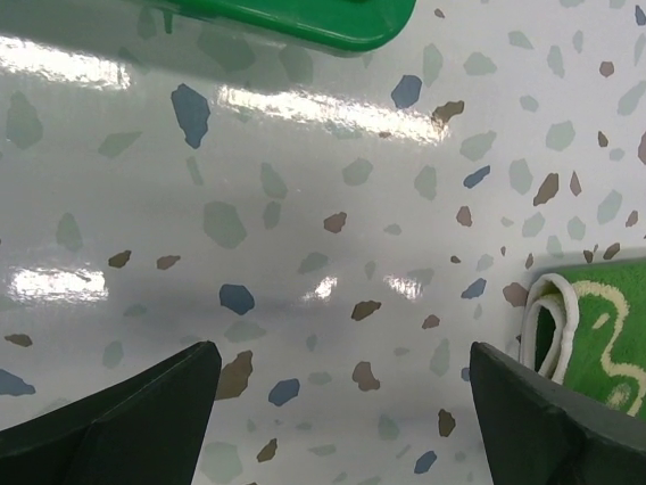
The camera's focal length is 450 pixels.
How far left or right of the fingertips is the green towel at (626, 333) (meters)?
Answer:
0.162 m right to line up with the green towel at (626, 333).
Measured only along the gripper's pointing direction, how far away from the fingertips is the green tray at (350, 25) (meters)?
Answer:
I'd say 0.045 m.
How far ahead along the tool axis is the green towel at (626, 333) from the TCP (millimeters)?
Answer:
67 mm along the approach axis.
